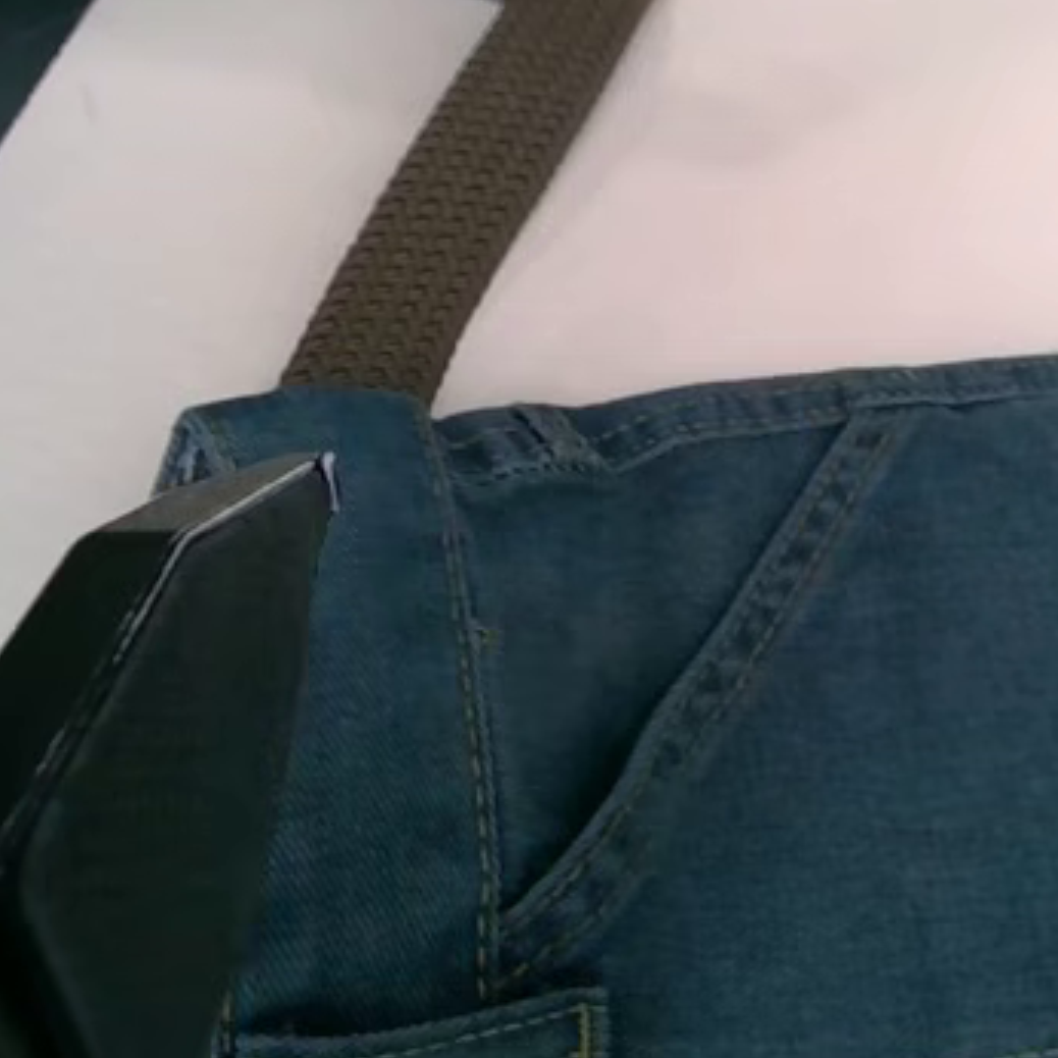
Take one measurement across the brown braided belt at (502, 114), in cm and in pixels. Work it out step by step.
Actual size ≈ 2.9 cm
Edge pixels: (451, 86), (563, 148)
Size in the image = sqrt((563 - 451)^2 + (148 - 86)^2) = 128 px
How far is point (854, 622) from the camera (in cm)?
23.2
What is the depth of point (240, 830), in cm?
7.9
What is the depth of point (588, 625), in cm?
22.4
